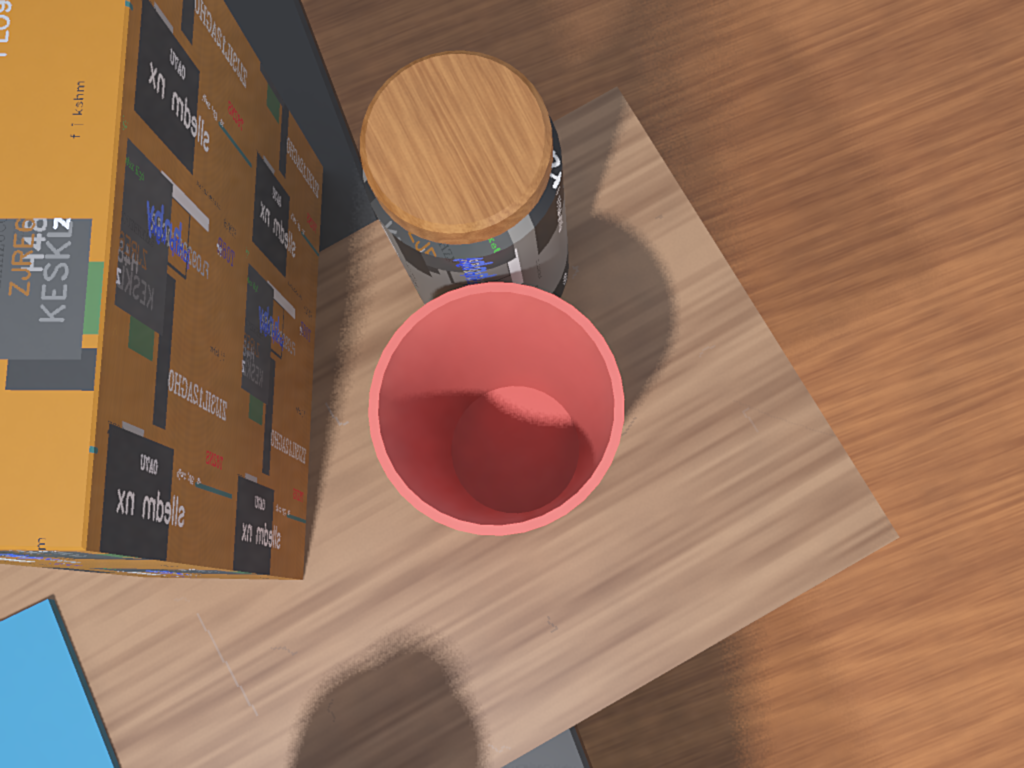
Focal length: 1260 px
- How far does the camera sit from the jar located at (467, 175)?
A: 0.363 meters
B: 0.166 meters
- A
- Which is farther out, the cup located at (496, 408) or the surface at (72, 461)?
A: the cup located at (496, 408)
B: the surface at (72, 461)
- A
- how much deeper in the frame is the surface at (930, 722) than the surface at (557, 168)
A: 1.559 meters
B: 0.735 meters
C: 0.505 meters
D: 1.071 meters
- B
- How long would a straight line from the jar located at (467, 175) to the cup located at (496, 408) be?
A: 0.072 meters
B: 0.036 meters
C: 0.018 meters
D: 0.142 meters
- D
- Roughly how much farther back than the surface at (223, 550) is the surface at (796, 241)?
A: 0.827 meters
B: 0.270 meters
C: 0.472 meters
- A
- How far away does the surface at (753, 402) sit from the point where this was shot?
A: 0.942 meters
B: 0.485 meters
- B
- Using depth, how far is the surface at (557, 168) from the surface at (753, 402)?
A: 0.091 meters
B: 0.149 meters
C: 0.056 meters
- B
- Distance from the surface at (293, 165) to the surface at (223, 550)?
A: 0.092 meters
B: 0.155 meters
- B
